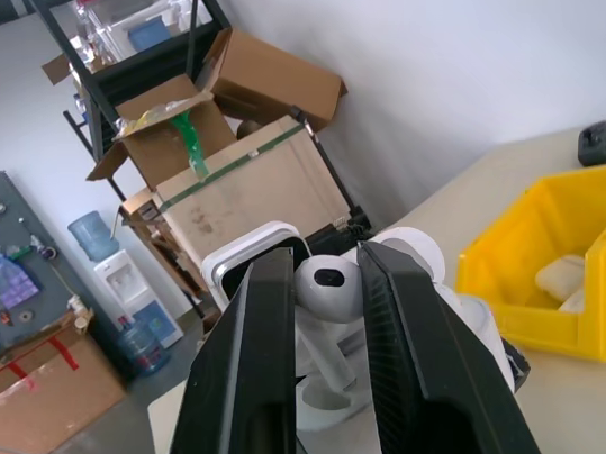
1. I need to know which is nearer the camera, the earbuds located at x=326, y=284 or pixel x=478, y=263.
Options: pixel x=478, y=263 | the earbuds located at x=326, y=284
the earbuds located at x=326, y=284
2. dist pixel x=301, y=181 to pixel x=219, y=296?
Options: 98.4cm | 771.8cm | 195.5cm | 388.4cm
98.4cm
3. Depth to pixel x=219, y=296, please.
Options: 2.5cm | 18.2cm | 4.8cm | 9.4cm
18.2cm
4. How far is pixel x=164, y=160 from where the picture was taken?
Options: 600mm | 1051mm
1051mm
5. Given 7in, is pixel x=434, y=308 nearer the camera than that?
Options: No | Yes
Yes
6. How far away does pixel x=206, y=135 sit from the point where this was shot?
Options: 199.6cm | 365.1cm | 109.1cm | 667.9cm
109.1cm
